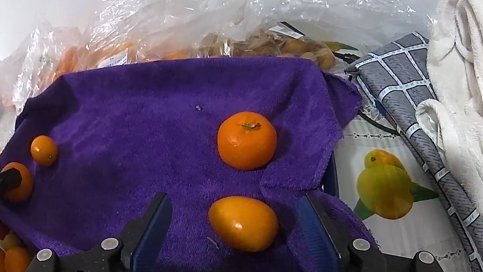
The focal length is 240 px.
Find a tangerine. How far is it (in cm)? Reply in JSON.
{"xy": [246, 136], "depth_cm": 15.5}
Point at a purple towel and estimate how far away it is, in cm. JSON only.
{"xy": [134, 131], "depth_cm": 21.6}
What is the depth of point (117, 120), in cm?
23.1
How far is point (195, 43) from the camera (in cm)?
24.4
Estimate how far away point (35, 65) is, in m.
0.26
